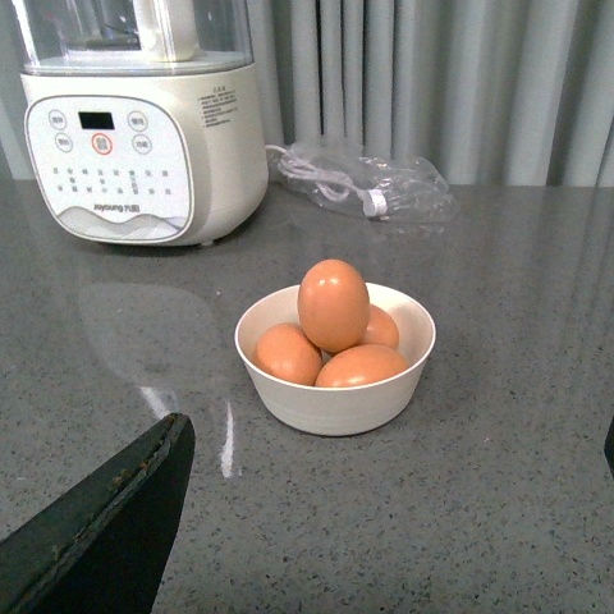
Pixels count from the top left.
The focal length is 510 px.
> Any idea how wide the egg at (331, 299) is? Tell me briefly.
Just about 4.1 cm.
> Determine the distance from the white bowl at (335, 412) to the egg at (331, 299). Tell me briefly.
Just about 6.1 cm.
